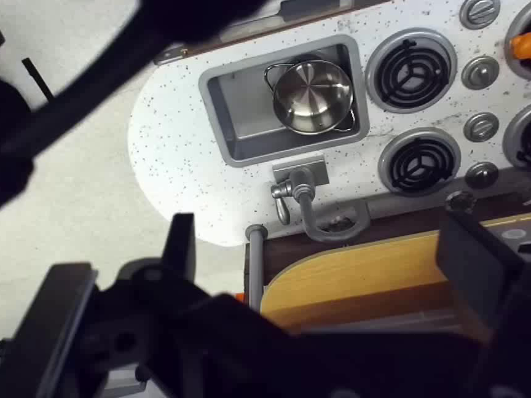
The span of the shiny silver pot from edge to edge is 0.134 m.
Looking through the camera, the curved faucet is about 0.736 m away.
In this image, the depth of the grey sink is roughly 0.787 m.
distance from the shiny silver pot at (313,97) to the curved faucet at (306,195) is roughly 0.161 m
